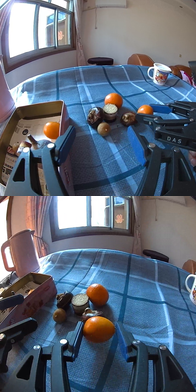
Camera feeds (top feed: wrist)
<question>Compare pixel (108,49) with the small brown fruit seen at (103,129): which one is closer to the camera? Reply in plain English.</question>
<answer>Between pixel (108,49) and the small brown fruit seen at (103,129), the one that comes first in depth is the small brown fruit seen at (103,129).</answer>
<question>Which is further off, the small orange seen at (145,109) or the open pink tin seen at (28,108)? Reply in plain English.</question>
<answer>Of the small orange seen at (145,109) and the open pink tin seen at (28,108), the more remote from the camera is the open pink tin.</answer>
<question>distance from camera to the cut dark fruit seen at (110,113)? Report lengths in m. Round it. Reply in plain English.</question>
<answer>In camera coordinates, the cut dark fruit seen at (110,113) has a depth of 0.19 m.</answer>
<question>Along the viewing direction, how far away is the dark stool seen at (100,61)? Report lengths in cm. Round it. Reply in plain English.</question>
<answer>The dark stool seen at (100,61) sits 191 cm from the camera.</answer>
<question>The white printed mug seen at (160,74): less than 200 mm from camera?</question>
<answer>no</answer>
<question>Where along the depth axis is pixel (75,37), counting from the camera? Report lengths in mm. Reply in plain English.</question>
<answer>The range from the camera to pixel (75,37) is 1921 mm.</answer>
